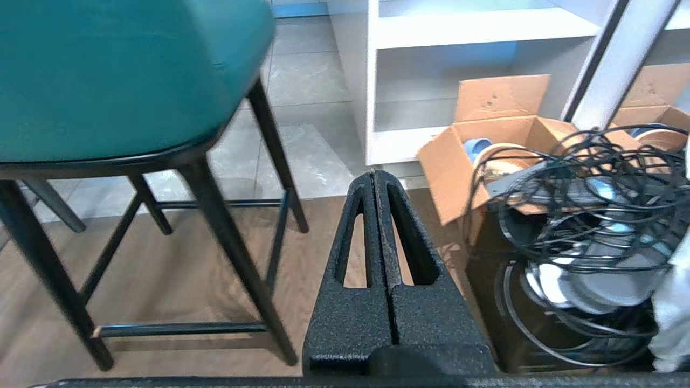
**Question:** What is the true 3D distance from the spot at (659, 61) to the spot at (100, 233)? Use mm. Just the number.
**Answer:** 1604

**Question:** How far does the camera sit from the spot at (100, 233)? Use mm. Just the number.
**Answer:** 983

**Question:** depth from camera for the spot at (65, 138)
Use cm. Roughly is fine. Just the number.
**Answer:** 32

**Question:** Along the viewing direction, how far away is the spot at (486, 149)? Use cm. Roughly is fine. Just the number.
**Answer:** 89

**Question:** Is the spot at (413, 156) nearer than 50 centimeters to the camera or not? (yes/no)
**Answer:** no

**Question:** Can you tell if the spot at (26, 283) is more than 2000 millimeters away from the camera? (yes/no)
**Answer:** no

